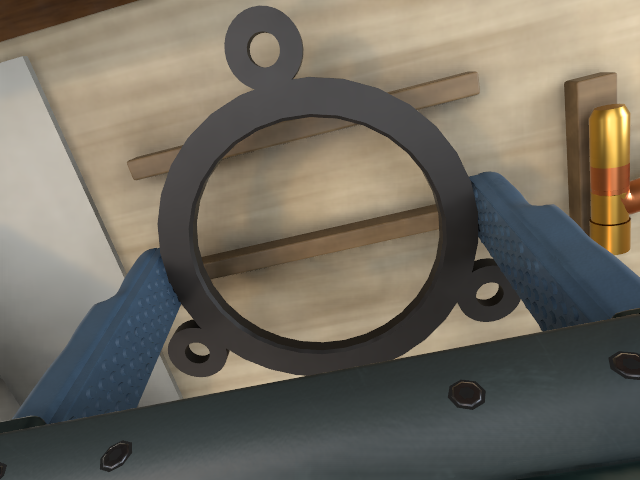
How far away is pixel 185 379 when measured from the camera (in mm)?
215

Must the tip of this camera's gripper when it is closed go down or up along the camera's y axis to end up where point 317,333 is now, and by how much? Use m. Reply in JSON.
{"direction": "down", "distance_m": 0.046}

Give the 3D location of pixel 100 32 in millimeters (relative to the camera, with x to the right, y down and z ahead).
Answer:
(-81, -76, 158)

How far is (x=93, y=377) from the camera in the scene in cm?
10.2

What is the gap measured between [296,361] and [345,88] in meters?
0.097

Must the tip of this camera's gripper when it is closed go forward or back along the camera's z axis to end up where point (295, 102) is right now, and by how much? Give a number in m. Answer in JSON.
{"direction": "back", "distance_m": 0.027}

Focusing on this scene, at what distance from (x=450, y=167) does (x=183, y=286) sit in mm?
97

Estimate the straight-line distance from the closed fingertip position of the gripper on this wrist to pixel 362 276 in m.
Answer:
0.047

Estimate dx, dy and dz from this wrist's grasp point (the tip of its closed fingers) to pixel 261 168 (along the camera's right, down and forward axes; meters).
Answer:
(-0.023, -0.028, 0.022)

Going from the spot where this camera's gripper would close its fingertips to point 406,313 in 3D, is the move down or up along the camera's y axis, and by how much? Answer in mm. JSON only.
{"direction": "down", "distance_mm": 28}

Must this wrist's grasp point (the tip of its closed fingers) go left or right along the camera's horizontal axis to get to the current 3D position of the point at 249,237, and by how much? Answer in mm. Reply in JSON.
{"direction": "left", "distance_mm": 30}

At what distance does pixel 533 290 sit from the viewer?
0.337ft

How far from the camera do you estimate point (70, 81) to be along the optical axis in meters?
0.164

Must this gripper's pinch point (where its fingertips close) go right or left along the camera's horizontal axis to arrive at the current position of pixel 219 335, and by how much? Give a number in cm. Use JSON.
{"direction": "left", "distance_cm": 3.6}

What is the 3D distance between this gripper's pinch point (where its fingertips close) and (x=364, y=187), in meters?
0.037

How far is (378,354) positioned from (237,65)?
10.8 cm

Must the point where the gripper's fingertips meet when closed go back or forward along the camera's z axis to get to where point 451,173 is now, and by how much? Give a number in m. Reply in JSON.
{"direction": "back", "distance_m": 0.020}

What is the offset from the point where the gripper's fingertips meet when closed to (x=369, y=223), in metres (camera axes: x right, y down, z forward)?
(0.021, -0.005, 0.023)

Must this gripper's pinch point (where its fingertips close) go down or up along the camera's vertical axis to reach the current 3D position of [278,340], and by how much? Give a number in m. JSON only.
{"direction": "down", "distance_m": 0.039}

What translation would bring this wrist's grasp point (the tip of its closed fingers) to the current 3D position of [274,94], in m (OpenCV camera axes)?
(-0.013, -0.041, -0.028)
